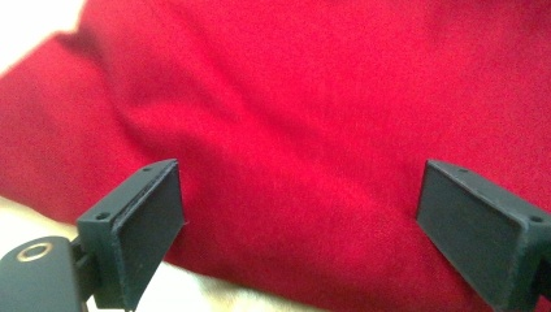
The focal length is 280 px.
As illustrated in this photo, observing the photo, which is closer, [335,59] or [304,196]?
[304,196]

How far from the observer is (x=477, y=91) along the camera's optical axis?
0.344 feet

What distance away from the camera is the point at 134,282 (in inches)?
2.58

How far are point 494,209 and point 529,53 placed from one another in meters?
0.089

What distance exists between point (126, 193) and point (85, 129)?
67 millimetres

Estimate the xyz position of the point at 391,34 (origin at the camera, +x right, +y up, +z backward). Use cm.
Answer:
(5.1, 5.3, -12.3)

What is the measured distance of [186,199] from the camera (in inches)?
3.95

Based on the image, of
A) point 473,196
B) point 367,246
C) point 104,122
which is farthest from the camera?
point 104,122

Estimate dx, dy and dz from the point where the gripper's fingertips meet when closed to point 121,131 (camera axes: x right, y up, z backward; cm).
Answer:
(-7.3, 1.7, -0.2)

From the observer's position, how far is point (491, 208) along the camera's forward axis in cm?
6.2

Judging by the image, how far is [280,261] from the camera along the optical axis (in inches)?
3.61

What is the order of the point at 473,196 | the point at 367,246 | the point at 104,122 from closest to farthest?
the point at 473,196 → the point at 367,246 → the point at 104,122

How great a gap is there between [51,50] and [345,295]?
17.6cm

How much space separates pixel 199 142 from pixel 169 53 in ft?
0.147

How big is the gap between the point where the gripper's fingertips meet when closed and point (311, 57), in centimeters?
5.0

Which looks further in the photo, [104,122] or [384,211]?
[104,122]

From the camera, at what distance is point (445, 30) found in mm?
123

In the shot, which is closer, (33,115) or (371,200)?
(371,200)

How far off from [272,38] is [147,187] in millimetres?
88

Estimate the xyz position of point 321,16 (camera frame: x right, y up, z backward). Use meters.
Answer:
(0.022, 0.067, -0.134)

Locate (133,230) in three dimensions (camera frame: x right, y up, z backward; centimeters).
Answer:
(-3.3, -1.7, -6.4)

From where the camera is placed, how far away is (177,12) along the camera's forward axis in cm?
14.2

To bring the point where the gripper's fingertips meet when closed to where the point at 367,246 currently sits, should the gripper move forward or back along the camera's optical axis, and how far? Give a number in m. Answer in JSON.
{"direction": "back", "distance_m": 0.026}

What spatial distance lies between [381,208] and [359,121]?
1.28 inches

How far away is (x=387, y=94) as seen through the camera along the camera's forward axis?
0.107 meters

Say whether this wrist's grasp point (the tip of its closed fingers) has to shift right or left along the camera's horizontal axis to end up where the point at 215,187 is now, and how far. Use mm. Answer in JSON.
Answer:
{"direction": "left", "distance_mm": 31}

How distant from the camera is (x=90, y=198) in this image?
103 millimetres
